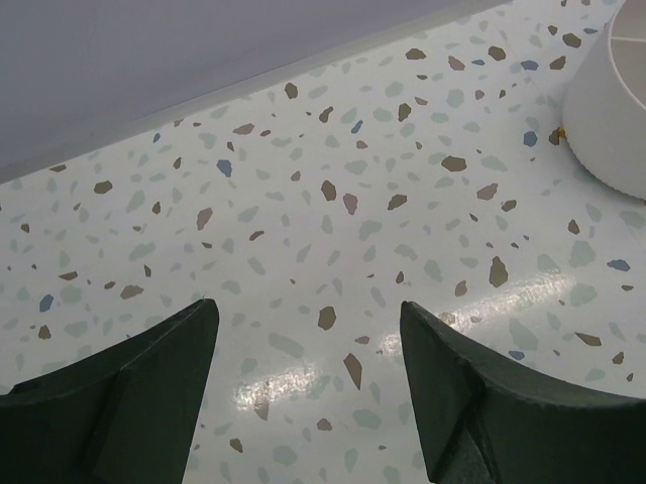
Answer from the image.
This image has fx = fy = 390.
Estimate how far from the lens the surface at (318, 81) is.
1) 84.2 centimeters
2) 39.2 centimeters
2
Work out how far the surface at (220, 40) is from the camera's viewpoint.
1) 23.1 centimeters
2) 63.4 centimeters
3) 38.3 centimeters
3
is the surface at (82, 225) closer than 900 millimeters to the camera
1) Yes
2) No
1
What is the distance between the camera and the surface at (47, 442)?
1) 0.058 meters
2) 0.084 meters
1
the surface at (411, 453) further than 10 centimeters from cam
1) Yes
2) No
1
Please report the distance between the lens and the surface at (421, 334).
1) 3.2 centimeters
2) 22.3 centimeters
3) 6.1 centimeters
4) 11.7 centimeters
4
